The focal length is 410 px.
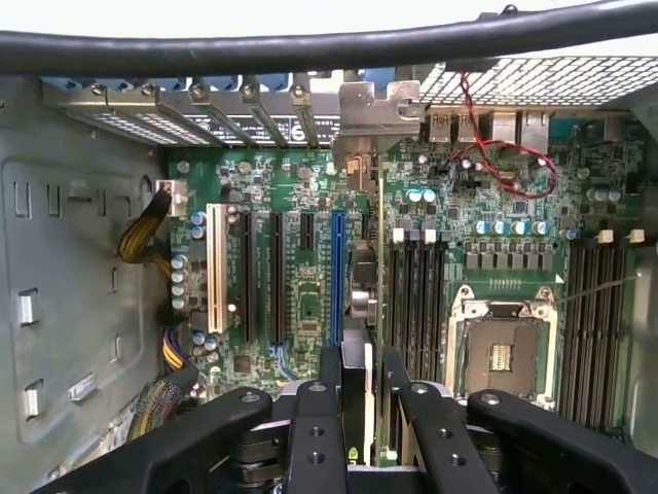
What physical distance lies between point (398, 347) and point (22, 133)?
9.29 inches

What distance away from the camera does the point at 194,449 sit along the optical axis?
8.4 centimetres

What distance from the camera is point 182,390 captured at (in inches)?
8.56

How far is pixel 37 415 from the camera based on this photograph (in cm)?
16.3

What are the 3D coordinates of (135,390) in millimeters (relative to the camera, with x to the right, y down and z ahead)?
(-119, 86, 247)

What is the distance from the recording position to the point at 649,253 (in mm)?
269

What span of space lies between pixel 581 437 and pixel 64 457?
0.205 metres

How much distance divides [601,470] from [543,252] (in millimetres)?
225

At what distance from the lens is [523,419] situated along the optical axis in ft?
0.308

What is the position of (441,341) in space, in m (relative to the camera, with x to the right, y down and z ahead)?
(0.079, 0.062, 0.280)

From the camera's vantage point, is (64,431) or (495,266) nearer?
(64,431)

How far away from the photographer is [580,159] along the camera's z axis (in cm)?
27.0

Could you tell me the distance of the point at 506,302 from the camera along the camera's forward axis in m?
0.271

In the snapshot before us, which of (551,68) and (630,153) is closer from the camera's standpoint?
(551,68)

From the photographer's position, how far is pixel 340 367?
13.1 cm

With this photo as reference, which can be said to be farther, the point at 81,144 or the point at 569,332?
the point at 569,332

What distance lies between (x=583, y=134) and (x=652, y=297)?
118 mm

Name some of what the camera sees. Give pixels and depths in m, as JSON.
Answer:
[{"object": "gpu", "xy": [356, 375], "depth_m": 0.129}, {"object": "green motherboard", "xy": [299, 207], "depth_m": 0.275}, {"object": "bare CPU socket", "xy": [501, 345], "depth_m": 0.280}]
